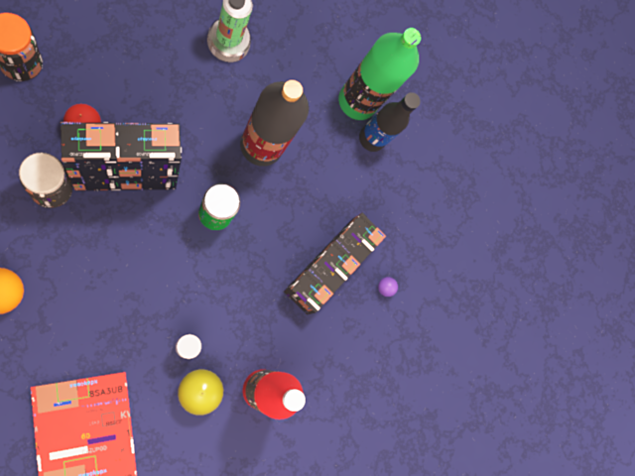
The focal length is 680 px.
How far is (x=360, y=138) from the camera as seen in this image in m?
1.427

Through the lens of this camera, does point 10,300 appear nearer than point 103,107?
Yes

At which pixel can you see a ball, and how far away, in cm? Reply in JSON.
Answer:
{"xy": [388, 287], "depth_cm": 135.8}

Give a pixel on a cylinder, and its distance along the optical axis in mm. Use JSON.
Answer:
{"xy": [188, 346], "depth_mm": 1213}

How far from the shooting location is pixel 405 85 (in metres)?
1.482

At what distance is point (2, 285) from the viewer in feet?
3.813

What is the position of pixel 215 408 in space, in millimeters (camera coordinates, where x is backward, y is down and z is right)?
(-1234, 307, -183)

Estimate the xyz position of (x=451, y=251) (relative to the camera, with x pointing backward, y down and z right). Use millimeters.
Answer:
(-1447, 29, 289)

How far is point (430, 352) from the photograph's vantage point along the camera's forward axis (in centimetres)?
139.9

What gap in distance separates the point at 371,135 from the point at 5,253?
2.355ft

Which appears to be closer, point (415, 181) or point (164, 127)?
point (164, 127)

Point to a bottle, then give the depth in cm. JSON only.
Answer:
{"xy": [273, 393], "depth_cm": 108.6}

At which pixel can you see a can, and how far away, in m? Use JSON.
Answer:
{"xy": [218, 206], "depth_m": 1.218}

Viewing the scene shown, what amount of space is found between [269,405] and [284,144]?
46.3 centimetres

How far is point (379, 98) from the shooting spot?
1319 mm

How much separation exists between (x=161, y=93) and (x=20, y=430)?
0.668 meters

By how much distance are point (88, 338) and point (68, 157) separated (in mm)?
356

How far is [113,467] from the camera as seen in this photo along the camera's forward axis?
3.983ft

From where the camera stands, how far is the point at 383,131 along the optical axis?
4.335 feet

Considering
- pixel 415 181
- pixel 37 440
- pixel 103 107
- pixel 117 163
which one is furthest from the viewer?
pixel 415 181

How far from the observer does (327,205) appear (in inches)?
54.97
